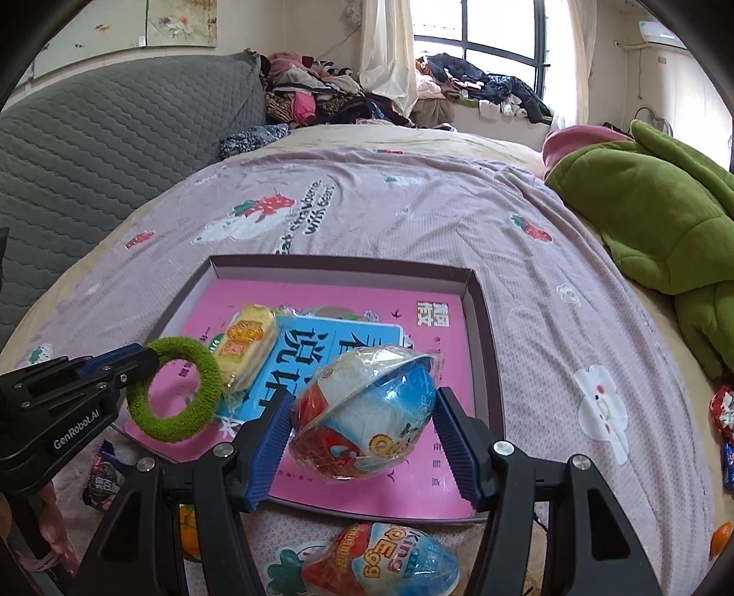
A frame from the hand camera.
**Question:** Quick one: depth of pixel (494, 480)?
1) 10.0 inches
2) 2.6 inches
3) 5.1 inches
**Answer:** 2) 2.6 inches

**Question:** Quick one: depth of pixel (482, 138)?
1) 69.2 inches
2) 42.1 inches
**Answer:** 2) 42.1 inches

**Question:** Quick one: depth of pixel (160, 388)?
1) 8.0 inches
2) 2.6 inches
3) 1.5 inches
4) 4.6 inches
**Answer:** 1) 8.0 inches

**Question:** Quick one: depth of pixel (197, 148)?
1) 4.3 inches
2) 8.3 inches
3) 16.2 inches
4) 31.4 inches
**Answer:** 4) 31.4 inches

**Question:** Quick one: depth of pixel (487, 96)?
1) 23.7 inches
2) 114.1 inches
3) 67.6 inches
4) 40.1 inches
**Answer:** 3) 67.6 inches

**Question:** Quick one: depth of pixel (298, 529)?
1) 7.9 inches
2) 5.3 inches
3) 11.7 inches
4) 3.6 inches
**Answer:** 2) 5.3 inches

